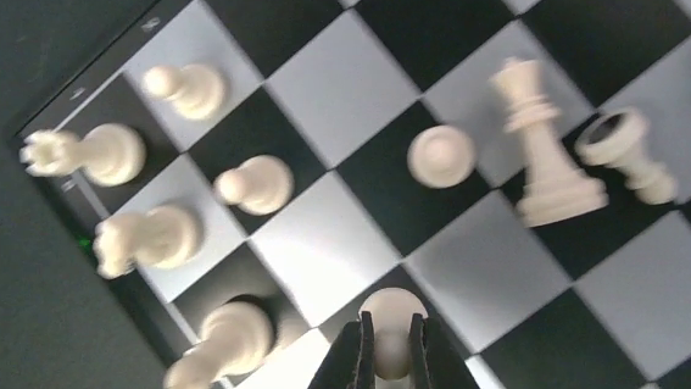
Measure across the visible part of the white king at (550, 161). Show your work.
Physical size ≈ 3.9 cm
Edge pixels: (522, 60), (567, 218)
Size in pixels = √((567 - 522)² + (218 - 60)²) = 164 px
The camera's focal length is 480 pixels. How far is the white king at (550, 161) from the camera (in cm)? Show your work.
Distance from the camera = focal length × physical size / size in pixels = 480 × 3.9 / 164 = 11.4 cm
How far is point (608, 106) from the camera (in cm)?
12.1
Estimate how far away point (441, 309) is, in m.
0.128
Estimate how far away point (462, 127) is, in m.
0.126
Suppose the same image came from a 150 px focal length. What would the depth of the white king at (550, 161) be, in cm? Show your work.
Distance from the camera = focal length × physical size / size in pixels = 150 × 3.9 / 164 = 3.6 cm
